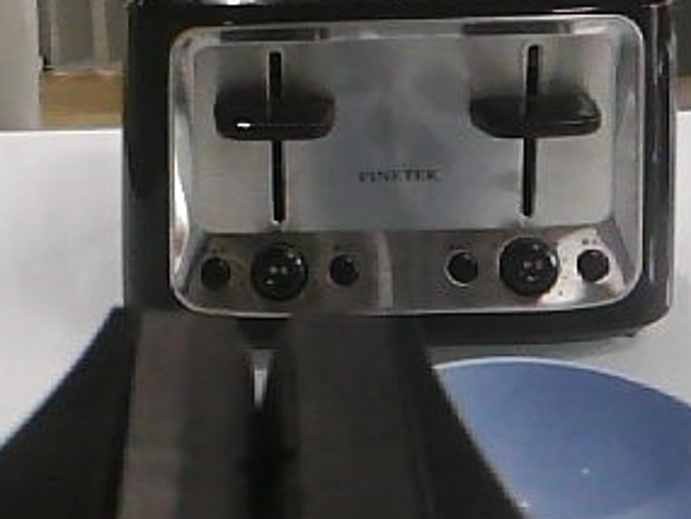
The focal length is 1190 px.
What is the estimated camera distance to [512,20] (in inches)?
20.58

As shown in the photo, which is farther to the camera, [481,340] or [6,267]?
[6,267]

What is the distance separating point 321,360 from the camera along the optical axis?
0.11 meters

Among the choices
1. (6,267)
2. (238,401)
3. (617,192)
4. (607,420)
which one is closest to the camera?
(238,401)

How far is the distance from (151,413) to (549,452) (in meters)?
0.37

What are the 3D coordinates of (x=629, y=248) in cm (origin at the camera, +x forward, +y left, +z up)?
(56.4, -13.1, 0.6)

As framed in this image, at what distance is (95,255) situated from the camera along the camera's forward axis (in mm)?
693

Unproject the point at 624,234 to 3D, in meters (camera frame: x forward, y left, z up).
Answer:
(0.562, -0.128, 0.013)

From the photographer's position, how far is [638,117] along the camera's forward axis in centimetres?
53.9

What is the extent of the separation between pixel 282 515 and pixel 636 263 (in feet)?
1.64

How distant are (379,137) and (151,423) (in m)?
0.45

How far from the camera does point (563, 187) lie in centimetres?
55.4

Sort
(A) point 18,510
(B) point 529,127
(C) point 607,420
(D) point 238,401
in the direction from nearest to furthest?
(A) point 18,510, (D) point 238,401, (C) point 607,420, (B) point 529,127

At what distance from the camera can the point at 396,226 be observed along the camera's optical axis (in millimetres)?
558

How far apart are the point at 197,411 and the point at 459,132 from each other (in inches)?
17.79

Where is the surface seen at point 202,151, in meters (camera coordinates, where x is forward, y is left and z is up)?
(0.533, 0.065, 0.049)

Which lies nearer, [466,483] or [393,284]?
[466,483]

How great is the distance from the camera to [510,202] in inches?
21.93

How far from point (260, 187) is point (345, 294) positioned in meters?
0.06

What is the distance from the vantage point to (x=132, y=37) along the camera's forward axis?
521mm

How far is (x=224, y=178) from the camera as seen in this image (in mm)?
541

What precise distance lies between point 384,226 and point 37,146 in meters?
0.42

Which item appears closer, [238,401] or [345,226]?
[238,401]
